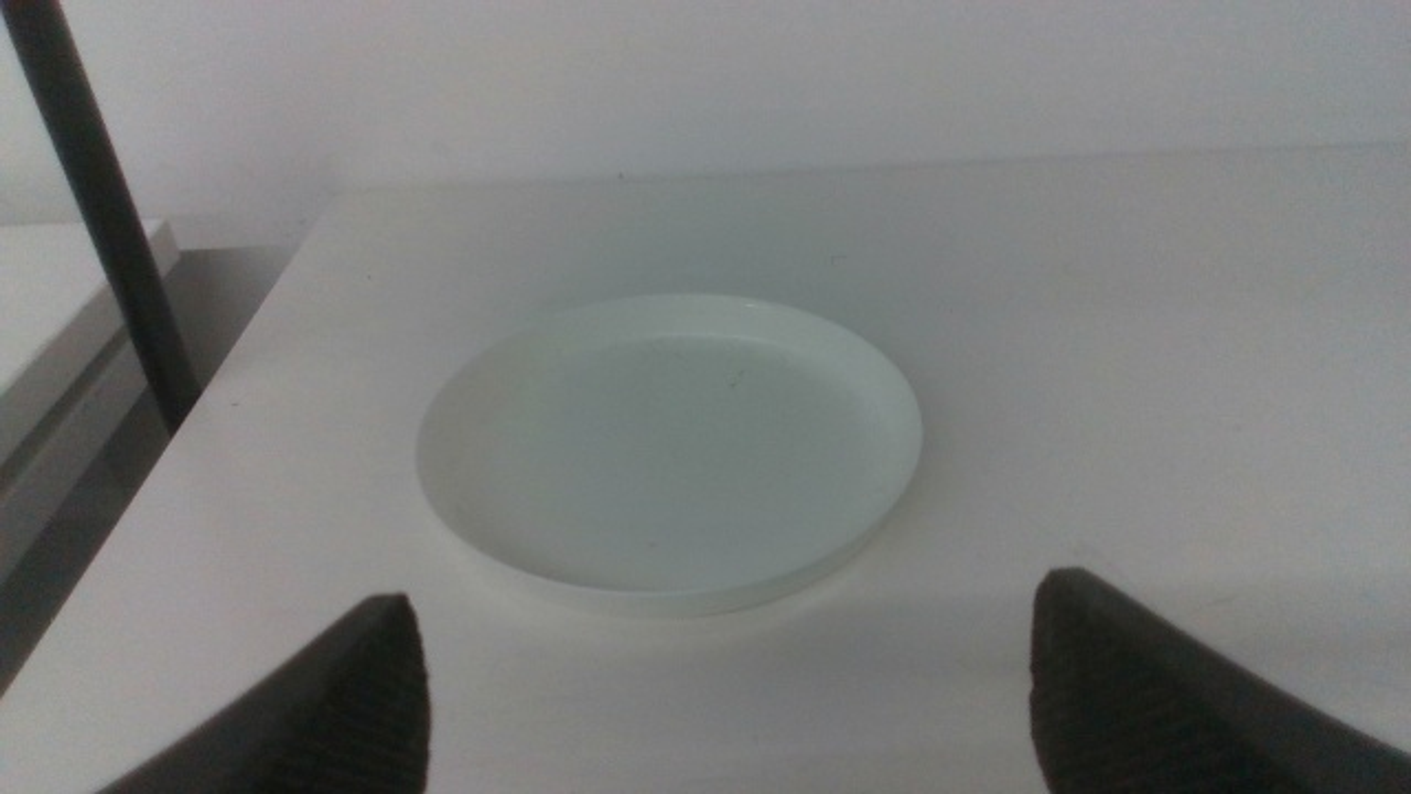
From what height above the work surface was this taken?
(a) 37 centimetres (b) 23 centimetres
b
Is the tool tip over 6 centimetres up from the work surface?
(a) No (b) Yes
b
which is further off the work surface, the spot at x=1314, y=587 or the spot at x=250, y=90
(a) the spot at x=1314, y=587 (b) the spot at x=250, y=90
b
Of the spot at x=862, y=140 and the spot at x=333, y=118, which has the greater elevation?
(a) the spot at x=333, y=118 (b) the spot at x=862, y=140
a
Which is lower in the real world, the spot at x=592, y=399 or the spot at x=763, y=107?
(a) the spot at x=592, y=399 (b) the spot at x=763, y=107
a
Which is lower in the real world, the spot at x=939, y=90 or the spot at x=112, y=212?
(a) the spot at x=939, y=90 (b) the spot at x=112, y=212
a
